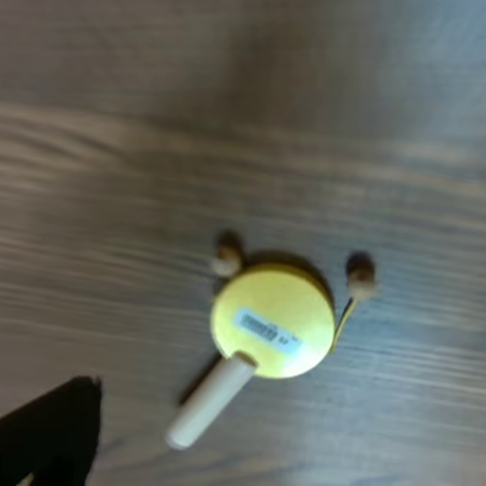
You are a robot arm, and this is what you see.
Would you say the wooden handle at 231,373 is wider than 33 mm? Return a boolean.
False
